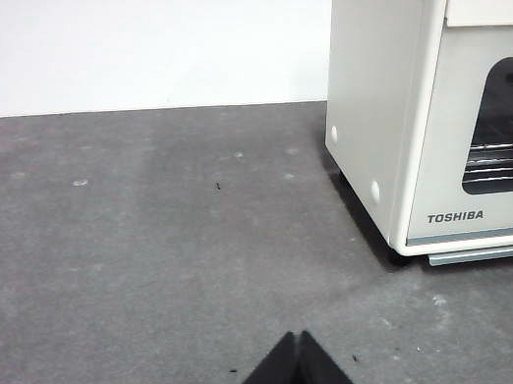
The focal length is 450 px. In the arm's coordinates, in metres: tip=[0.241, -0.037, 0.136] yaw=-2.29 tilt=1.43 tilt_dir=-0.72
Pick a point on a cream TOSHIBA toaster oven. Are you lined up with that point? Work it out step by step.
Cream TOSHIBA toaster oven: pixel (466, 125)
Spot straight below the gripper: below the picture
Error right in the picture ≈ 0.100 m
Error up in the picture ≈ 0.174 m
Picture right, in the arm's axes = (cos(yaw), sin(yaw)) = (cos(-2.29), sin(-2.29)) = (-0.659, -0.752)
Picture up, in the arm's axes = (-sin(yaw), cos(yaw)) = (0.752, -0.659)
Move = error right * picture right + error up * picture up = 0.100 * (-0.659, -0.752) + 0.174 * (0.752, -0.659) = (0.065, -0.190) m
New position = tip + move = (0.241, -0.037) + (0.065, -0.190) = (0.306, -0.227) m
Distance to move = sqrt(0.065^2 + (-0.190)^2) = 0.201 m
Lined up (within 0.02 m)? 0.201 >= 0.02, so no
